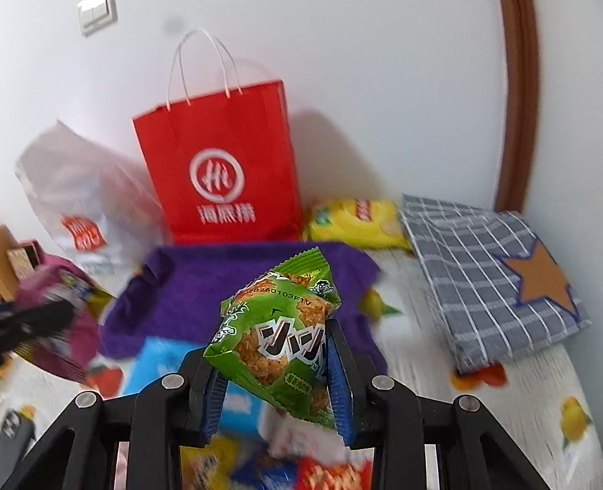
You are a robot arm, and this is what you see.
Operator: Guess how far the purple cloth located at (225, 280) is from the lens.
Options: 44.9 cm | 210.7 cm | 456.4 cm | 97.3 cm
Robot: 44.9 cm
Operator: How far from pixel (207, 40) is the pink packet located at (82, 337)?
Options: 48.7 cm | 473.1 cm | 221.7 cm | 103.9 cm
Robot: 48.7 cm
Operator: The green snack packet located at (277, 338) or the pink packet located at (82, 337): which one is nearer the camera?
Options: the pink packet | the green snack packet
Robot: the green snack packet
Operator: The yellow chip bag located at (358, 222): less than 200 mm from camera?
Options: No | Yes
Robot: No
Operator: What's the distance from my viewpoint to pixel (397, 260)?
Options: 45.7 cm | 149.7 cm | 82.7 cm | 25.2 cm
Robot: 45.7 cm
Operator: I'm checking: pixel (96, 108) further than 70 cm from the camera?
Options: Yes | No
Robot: No
